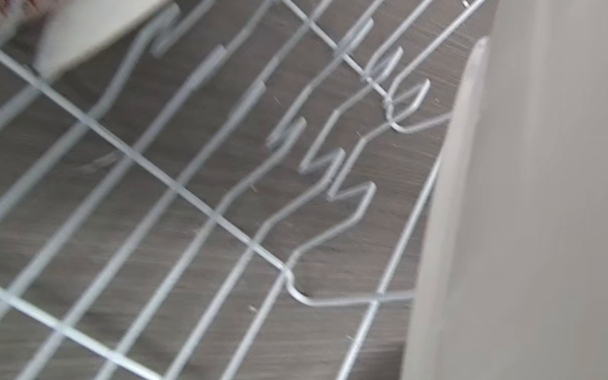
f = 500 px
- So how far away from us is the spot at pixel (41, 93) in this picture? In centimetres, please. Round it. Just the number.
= 30
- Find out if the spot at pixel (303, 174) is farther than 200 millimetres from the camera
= yes
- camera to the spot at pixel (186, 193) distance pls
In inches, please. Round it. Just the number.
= 12
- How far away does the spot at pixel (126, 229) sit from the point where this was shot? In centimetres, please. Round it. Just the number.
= 30
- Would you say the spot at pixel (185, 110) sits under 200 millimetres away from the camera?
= no
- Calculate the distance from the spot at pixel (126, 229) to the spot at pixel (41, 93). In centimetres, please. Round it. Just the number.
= 8
